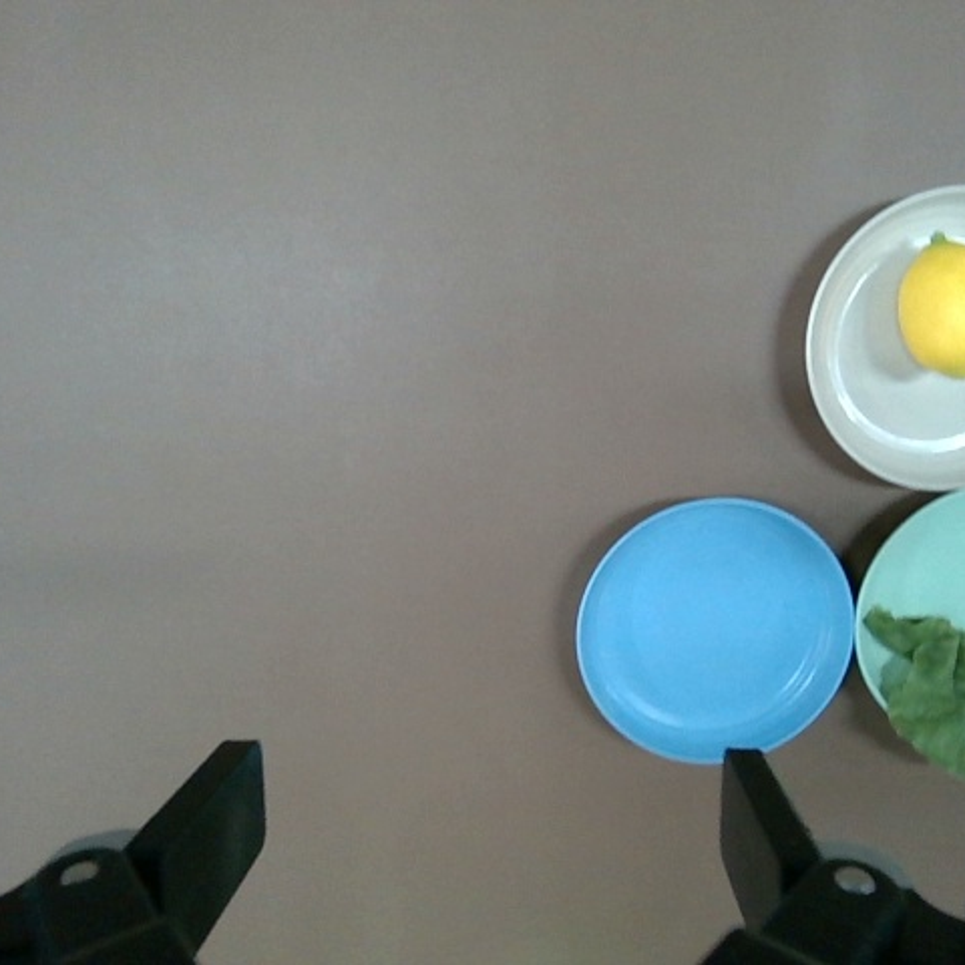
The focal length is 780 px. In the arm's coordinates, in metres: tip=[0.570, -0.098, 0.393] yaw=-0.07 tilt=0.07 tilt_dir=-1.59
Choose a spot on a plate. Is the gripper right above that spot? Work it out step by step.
Plate: at (718, 608)
Where the gripper would land: (526, 490)
Gap right in the image: about 0.138 m
Gap up in the image: about -0.090 m
Image right, in the arm's axes = (cos(yaw), sin(yaw)) = (cos(-0.07), sin(-0.07)) = (0.998, -0.070)
Image up, in the arm's axes = (-sin(yaw), cos(yaw)) = (0.070, 0.998)
Move = gap right * image right + gap up * image up = 0.138 * (0.998, -0.070) + (-0.090) * (0.070, 0.998) = (0.131, -0.099) m
Target = tip + move = (0.570, -0.098) + (0.131, -0.099) = (0.701, -0.197) m
Distance to move = sqrt(0.131^2 + (-0.099)^2) = 0.164 m
Lined up (within 0.02 m)? 0.164 >= 0.02, so no
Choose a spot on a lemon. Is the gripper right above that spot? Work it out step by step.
Lemon: at (953, 290)
Where the gripper would land: (526, 490)
Gap right in the image: about 0.265 m
Gap up in the image: about 0.128 m
Image right, in the arm's axes = (cos(yaw), sin(yaw)) = (cos(-0.07), sin(-0.07)) = (0.998, -0.070)
Image up, in the arm's axes = (-sin(yaw), cos(yaw)) = (0.070, 0.998)
Move = gap right * image right + gap up * image up = 0.265 * (0.998, -0.070) + 0.128 * (0.070, 0.998) = (0.273, 0.109) m
Target = tip + move = (0.570, -0.098) + (0.273, 0.109) = (0.843, 0.011) m
Distance to move = sqrt(0.273^2 + 0.109^2) = 0.294 m
Lined up (within 0.02 m)? 0.294 >= 0.02, so no
